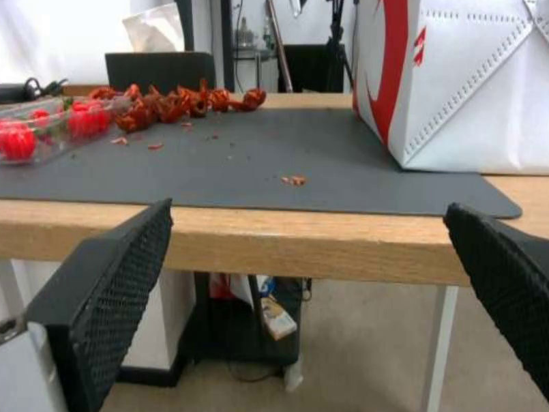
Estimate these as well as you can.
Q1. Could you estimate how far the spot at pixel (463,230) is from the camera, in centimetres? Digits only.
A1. 10.9

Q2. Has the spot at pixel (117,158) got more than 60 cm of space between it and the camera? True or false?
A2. false

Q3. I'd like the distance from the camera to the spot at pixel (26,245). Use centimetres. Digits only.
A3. 22.3

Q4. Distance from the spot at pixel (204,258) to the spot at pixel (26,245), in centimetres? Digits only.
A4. 12.4

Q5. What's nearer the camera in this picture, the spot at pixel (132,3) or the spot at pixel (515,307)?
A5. spot at pixel (515,307)

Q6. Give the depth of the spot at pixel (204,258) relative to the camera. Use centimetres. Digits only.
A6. 20.6

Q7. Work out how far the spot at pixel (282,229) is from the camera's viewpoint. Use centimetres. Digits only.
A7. 19.8

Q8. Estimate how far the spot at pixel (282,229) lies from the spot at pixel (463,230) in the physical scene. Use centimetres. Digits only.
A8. 10.7

